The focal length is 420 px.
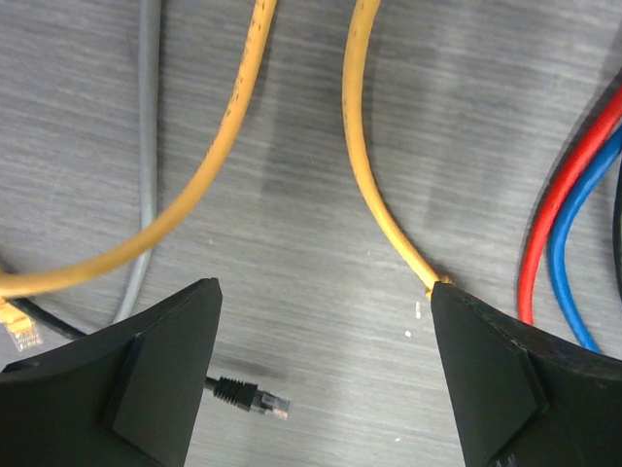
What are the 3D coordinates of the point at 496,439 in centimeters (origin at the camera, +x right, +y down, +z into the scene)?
(4.0, 4.5, 8.9)

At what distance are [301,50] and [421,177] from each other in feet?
0.201

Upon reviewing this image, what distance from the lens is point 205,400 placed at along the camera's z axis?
0.889 ft

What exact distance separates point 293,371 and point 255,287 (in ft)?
0.216

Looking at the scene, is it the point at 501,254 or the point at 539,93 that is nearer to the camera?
the point at 539,93

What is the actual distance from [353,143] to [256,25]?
0.048 m

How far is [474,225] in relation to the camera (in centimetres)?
16.3

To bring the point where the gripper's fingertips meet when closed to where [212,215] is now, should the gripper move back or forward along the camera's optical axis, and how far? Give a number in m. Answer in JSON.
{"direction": "forward", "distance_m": 0.031}

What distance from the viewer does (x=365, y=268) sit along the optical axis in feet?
0.605

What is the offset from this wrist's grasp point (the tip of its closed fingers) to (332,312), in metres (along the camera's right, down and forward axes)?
(0.006, 0.020, 0.055)

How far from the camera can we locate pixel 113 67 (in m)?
0.148

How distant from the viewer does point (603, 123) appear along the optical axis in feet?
0.414

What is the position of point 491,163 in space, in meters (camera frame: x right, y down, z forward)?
(0.065, -0.025, 0.147)

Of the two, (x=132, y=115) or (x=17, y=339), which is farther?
(x=17, y=339)

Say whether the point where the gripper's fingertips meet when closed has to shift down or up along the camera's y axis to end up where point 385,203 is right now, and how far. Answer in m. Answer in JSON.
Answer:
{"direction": "up", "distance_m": 0.030}

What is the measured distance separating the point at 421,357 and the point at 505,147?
0.120 meters

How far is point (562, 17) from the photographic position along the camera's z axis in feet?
0.383

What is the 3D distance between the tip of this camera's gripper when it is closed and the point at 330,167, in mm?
44

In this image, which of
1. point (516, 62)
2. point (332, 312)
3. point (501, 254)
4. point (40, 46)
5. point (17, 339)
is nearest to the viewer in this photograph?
point (516, 62)

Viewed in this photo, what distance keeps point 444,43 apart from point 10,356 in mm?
305

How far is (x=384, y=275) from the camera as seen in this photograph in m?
0.185

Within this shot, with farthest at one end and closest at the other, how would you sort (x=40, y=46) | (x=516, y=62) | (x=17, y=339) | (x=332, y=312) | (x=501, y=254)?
(x=17, y=339), (x=332, y=312), (x=501, y=254), (x=40, y=46), (x=516, y=62)

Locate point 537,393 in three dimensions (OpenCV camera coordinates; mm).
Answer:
(40, 28, 71)

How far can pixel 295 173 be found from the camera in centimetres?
16.2

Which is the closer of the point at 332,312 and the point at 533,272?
the point at 533,272

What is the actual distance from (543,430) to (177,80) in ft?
0.474

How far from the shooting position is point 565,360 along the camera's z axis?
0.072 meters
